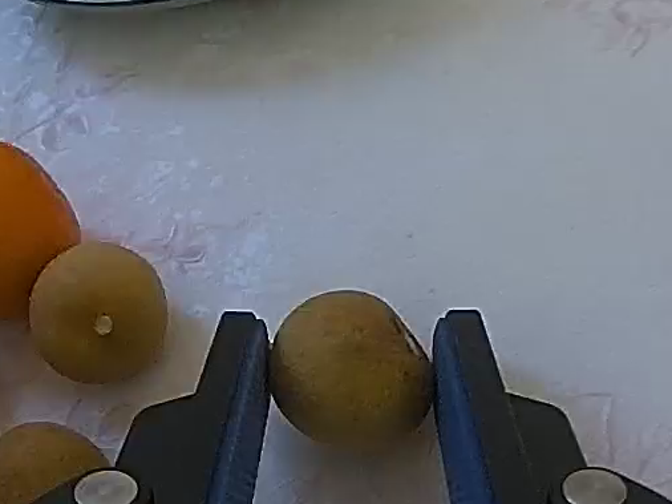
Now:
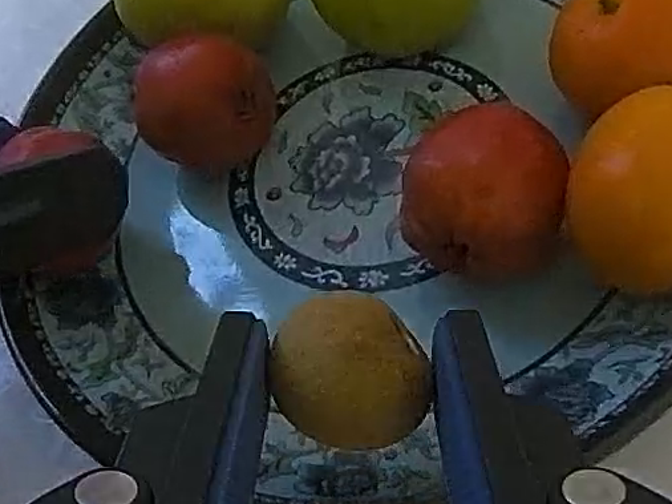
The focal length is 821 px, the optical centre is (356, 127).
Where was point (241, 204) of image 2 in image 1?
out of view
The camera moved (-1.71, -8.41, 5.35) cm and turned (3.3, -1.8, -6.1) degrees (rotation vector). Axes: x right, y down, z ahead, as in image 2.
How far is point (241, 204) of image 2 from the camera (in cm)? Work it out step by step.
Same point in image 1: out of view, so can't triangulate
Depth ≈ 18.4 cm
